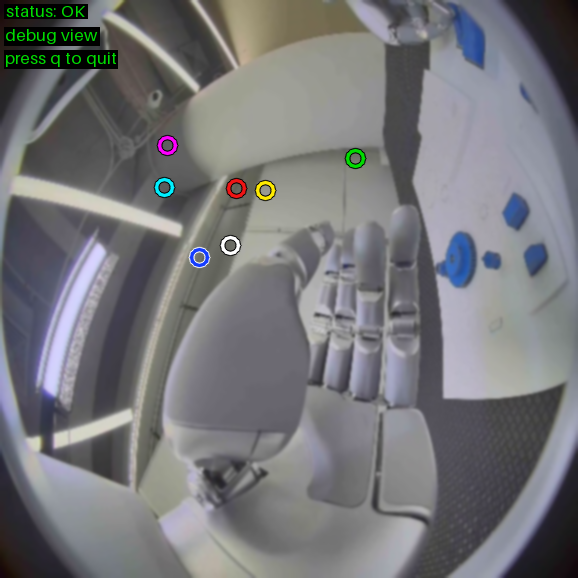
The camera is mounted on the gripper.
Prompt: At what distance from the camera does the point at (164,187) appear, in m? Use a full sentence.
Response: The point at (164,187) appears at a camera distance of 1.3 m.

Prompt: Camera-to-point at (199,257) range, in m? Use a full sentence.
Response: The camera sees the point at (199,257) at a depth of 1.6 m.

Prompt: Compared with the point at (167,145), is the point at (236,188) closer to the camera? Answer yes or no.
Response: no

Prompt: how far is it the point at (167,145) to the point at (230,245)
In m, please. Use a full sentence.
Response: The actual distance between the point at (167,145) and the point at (230,245) is close to 1.0 m.

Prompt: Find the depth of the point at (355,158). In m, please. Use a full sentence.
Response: The camera is separated from the point at (355,158) by 1.4 m.

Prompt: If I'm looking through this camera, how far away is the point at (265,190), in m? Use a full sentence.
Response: Seen from the camera, the point at (265,190) lies at a depth of 1.5 m.

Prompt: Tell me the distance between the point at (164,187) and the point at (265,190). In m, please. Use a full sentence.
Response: The direct distance between the point at (164,187) and the point at (265,190) works out to 1.2 m.

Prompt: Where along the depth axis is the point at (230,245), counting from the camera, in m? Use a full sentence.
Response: The point at (230,245) sits 1.6 m from the camera.

